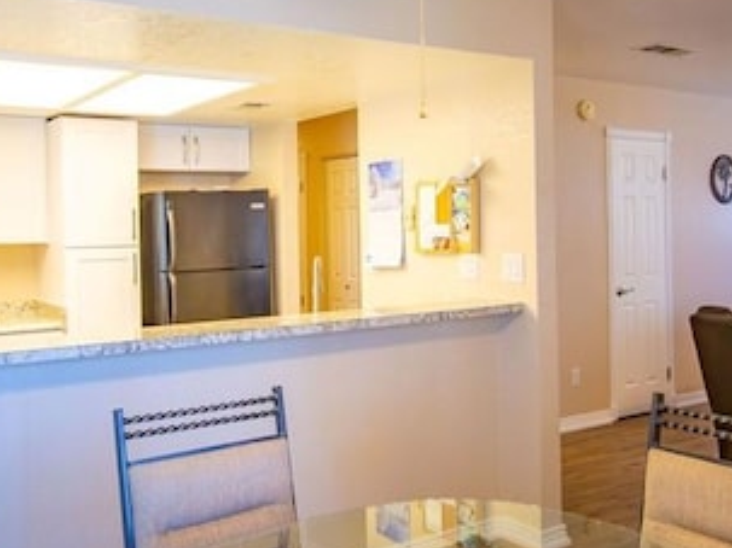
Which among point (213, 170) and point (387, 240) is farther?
point (213, 170)

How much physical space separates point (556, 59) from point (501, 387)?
2326mm

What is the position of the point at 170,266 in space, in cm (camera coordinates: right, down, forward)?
(-117, -5, 487)

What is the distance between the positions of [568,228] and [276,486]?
3.87 m

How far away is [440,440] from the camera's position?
347cm

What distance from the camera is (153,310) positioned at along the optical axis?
4.88 meters

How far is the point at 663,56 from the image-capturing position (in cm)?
499

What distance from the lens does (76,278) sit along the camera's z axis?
14.7 ft

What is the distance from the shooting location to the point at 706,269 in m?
6.47

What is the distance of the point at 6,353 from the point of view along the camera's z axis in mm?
2386

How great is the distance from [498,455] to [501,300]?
0.68m

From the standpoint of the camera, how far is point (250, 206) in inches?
204

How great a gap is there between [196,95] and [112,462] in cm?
196

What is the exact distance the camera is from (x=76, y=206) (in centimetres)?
445

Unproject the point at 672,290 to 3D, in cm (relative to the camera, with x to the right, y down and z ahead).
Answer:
(230, 12, 620)

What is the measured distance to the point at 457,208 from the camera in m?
3.76

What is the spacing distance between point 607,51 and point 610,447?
95.3 inches

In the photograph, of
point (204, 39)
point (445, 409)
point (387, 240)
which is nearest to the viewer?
point (204, 39)

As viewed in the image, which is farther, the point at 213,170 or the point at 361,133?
the point at 213,170

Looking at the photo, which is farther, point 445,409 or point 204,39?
point 445,409

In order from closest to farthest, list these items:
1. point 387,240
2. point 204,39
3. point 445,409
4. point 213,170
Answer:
point 204,39
point 445,409
point 387,240
point 213,170

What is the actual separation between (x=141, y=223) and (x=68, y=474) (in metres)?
2.57

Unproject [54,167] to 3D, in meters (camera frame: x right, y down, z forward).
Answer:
(-1.73, -0.59, 4.53)
